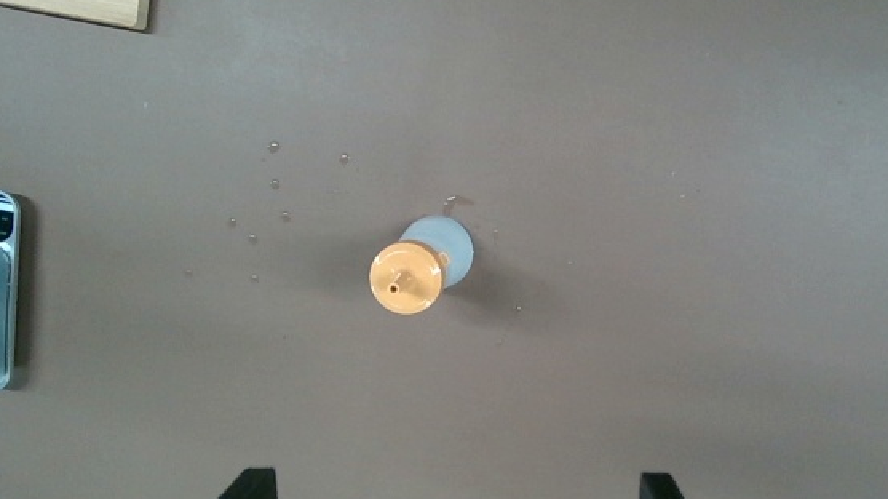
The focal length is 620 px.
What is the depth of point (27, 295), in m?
0.628
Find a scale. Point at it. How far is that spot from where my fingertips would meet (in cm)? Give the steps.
Where the fingertips would meet: at (463, 485), depth ≈ 16.4 cm
Scale: at (5, 210), depth ≈ 59.5 cm
Forward = object depth - fingertip depth = 59.5 - 16.4 = 43.1 cm
Right of the fingertips ≈ -47.4 cm
Down from the fingertips ≈ -10.8 cm
Distance = √(forward² + right² + down²) = √(43.1² + (-47.4)² + (-10.8)²) = 65.0 cm
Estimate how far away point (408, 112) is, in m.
0.588
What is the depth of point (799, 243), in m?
0.593
